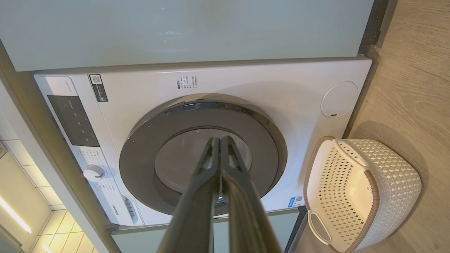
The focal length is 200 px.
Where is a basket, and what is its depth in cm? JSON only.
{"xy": [374, 205], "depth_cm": 40.0}
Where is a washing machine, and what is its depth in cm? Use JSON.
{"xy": [139, 114], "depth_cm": 51.0}
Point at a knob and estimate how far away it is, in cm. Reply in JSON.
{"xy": [93, 173], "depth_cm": 58.2}
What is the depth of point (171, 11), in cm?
40.4
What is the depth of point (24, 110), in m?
0.461
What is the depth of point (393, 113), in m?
0.509
